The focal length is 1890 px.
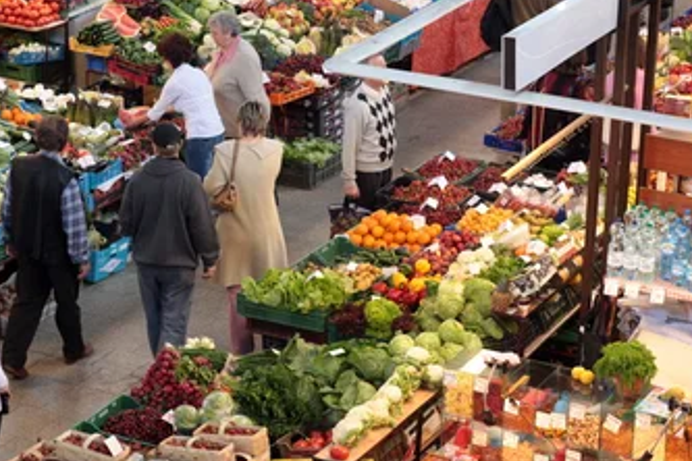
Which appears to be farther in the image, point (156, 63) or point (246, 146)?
point (156, 63)

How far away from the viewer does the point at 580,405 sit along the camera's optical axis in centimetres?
816

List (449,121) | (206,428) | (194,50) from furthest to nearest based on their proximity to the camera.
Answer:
(449,121), (194,50), (206,428)

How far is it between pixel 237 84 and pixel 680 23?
3395 millimetres

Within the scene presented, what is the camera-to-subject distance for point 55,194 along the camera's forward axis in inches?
383

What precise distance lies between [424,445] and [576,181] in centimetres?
297

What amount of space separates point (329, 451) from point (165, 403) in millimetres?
942

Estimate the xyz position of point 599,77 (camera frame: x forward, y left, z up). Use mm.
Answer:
(9339, -1249, 753)

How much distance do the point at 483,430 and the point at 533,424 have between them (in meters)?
0.24

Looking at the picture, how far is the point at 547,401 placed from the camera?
8263mm

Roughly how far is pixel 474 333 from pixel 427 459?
1192mm

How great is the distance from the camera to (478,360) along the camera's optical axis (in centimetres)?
864

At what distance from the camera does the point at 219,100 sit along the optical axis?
38.4 ft

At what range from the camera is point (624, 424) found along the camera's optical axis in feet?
26.1

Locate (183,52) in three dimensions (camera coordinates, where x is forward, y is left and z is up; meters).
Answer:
(11.13, 0.95, 1.05)

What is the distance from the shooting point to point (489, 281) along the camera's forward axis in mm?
9505

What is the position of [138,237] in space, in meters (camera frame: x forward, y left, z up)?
(9.69, 1.06, -0.04)

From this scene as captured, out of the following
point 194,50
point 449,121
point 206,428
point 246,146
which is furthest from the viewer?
point 449,121

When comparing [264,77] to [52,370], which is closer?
[52,370]

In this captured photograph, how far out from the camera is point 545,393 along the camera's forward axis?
27.2ft

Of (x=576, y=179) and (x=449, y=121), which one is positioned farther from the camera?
(x=449, y=121)

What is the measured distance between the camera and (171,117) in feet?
39.8

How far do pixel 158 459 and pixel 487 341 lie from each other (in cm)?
202
